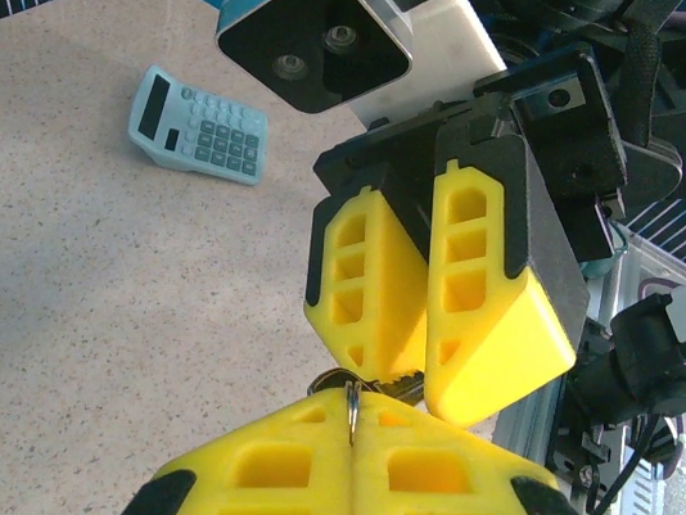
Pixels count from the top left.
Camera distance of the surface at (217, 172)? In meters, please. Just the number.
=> 0.525
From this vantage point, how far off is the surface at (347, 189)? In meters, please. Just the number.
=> 0.160
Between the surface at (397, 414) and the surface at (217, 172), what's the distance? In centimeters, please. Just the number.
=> 47.9
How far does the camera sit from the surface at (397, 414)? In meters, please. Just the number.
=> 0.082
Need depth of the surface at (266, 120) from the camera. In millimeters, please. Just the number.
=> 597
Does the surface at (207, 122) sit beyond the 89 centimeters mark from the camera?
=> no
